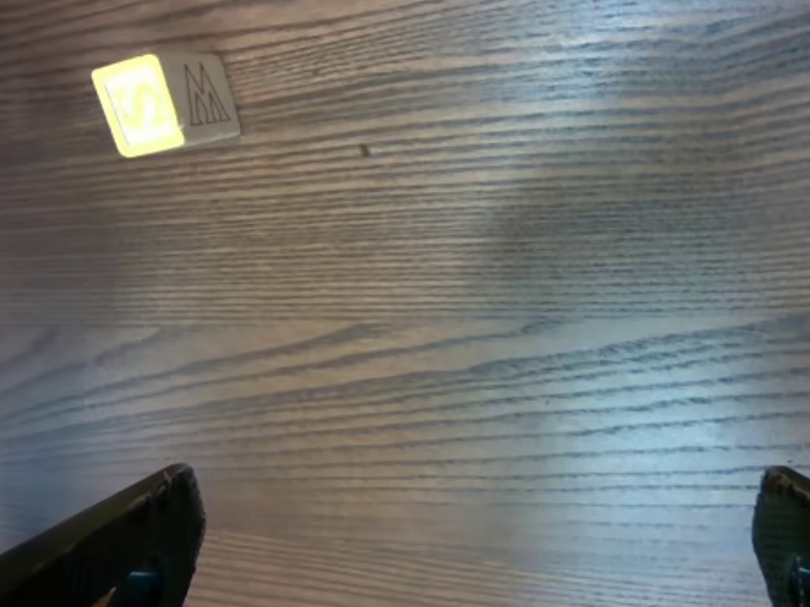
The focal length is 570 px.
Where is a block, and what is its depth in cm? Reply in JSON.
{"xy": [165, 94], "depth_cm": 18.6}
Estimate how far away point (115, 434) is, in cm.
30.5
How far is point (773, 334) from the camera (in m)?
0.188
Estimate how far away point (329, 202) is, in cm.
21.8
